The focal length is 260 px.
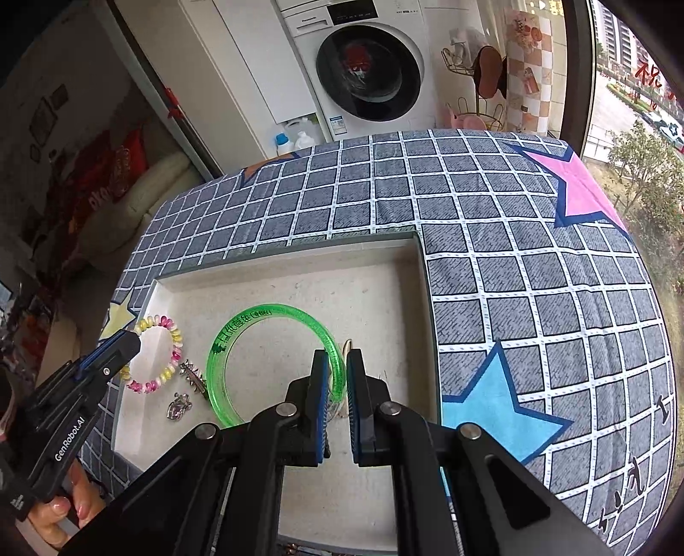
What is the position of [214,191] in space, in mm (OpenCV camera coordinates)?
(-203, -170, 389)

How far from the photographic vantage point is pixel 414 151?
0.29 metres

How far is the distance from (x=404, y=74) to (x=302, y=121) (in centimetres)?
64.1

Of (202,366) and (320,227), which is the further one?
(320,227)

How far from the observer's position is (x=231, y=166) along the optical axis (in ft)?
3.41

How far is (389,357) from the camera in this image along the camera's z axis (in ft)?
0.57

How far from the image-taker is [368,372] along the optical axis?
0.564ft

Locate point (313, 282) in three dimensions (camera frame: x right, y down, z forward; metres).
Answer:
(-0.018, -0.008, 0.224)

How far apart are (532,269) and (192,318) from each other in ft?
1.07

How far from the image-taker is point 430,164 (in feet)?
0.88

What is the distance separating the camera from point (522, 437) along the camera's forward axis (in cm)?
11.9

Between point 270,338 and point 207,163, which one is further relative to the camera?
point 207,163

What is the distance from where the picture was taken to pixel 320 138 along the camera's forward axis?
126.8 cm

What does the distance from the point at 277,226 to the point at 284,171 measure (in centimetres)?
11.6

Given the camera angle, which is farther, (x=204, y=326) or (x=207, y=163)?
(x=207, y=163)

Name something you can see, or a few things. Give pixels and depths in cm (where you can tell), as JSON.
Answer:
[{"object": "green translucent bangle", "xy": [257, 317]}, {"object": "silver spiky clip", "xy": [193, 377], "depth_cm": 20.3}, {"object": "blue star", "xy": [496, 406], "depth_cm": 13.6}, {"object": "silver heart pendant", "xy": [176, 406], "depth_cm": 19.6}, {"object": "shallow white tray", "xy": [299, 256], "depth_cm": 21.6}, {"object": "pink star", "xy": [585, 192]}]

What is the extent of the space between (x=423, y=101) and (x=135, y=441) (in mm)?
1459

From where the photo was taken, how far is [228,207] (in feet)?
1.13
